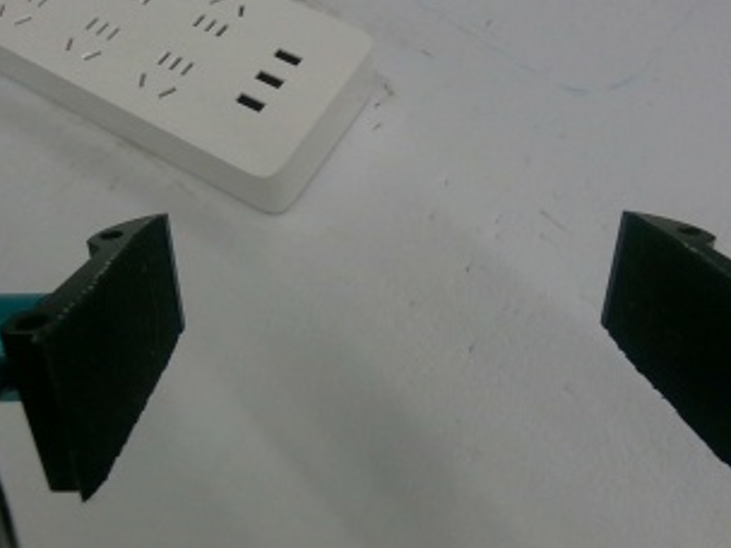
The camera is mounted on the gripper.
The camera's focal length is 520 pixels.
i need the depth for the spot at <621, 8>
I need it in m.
The distance from the camera to the spot at <621, 8> is 0.274 m.
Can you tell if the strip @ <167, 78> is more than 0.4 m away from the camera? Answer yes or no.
no
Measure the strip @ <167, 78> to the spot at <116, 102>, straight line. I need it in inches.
The straight-line distance between the strip @ <167, 78> and the spot at <116, 102> is 0.9 in.
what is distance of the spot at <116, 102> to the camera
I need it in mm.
The depth of the spot at <116, 102> is 212 mm.
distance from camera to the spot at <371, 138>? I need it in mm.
The depth of the spot at <371, 138> is 242 mm.
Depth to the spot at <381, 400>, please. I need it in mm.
The spot at <381, 400> has a depth from the camera of 196 mm.
